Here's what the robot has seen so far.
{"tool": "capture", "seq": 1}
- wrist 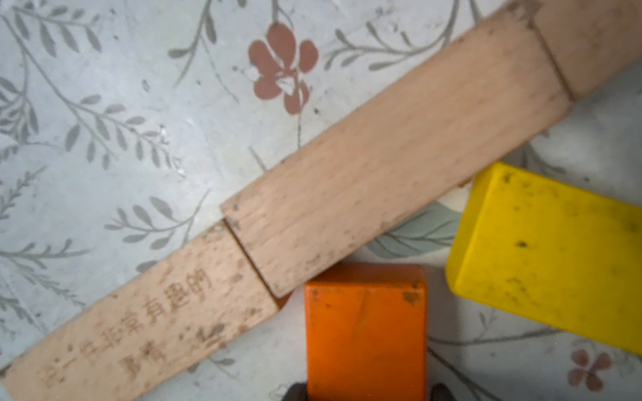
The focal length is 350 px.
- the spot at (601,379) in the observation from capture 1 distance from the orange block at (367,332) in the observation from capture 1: 0.068 meters
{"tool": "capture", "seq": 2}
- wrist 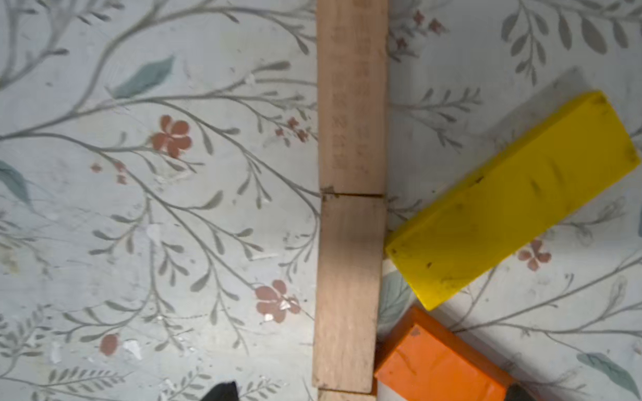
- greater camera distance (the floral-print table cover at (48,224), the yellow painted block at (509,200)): the floral-print table cover
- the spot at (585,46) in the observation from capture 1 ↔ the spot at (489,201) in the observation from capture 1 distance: 0.034 meters
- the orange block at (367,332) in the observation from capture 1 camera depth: 0.081 meters
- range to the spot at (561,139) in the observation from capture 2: 0.111 meters
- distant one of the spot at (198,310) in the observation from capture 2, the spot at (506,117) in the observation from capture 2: the spot at (198,310) in the observation from capture 2
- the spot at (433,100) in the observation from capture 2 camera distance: 0.130 meters
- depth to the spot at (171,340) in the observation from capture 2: 0.168 meters
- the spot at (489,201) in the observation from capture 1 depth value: 0.071 meters
